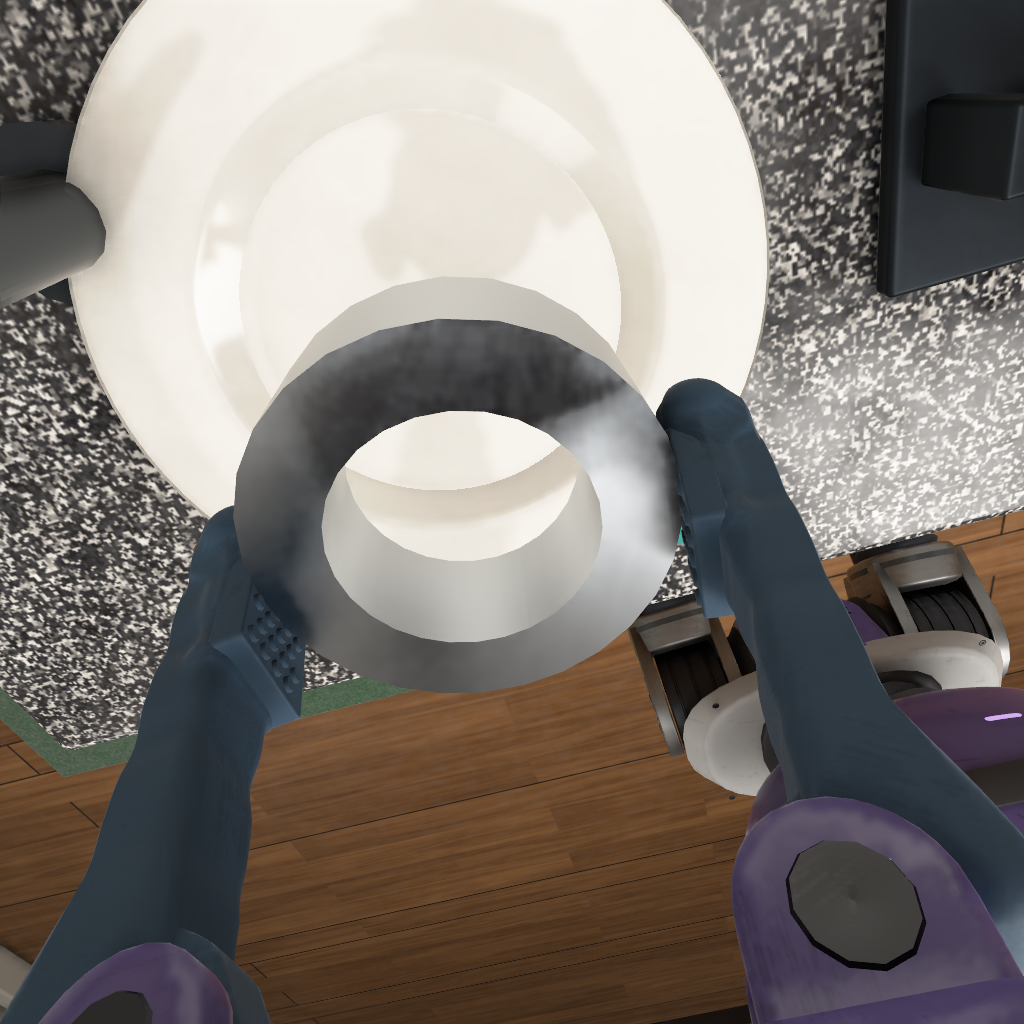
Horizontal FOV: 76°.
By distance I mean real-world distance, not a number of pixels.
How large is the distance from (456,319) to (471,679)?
0.072 m

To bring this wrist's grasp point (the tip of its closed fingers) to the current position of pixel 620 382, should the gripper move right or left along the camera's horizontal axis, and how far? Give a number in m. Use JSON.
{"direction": "right", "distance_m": 0.024}

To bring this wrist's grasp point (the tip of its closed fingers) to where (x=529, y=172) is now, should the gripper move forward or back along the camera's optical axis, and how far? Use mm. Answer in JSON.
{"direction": "forward", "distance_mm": 100}

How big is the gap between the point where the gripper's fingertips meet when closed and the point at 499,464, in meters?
0.166

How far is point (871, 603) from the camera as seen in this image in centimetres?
90.2

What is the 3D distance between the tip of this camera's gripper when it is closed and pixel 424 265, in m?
0.151

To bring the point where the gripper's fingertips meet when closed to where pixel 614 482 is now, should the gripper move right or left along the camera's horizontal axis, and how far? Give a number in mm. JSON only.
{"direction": "right", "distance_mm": 25}

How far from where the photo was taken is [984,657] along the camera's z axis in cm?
76.8

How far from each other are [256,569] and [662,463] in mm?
71

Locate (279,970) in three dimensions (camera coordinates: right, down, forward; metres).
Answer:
(-0.861, 1.699, 2.407)

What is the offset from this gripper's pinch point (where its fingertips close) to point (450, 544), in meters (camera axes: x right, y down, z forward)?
(-0.021, 0.017, 0.172)

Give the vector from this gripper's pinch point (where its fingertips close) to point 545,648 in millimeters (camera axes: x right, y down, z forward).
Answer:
(14, 28, -9)

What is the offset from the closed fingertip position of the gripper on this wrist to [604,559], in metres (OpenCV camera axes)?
(0.024, 0.010, -0.019)

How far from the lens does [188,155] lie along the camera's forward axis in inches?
8.48

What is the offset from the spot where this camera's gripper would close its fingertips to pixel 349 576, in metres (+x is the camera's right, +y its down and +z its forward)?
(-0.022, 0.013, -0.016)

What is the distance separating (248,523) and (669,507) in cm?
7.1

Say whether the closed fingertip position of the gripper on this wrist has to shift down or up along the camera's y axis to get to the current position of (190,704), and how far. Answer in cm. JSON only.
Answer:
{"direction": "down", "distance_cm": 2.9}

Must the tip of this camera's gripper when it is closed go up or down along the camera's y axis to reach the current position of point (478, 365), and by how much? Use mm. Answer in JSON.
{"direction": "up", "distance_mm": 20}

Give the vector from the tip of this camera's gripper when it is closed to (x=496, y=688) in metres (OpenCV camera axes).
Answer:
(0.005, 0.037, -0.004)

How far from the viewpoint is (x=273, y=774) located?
5.914 ft
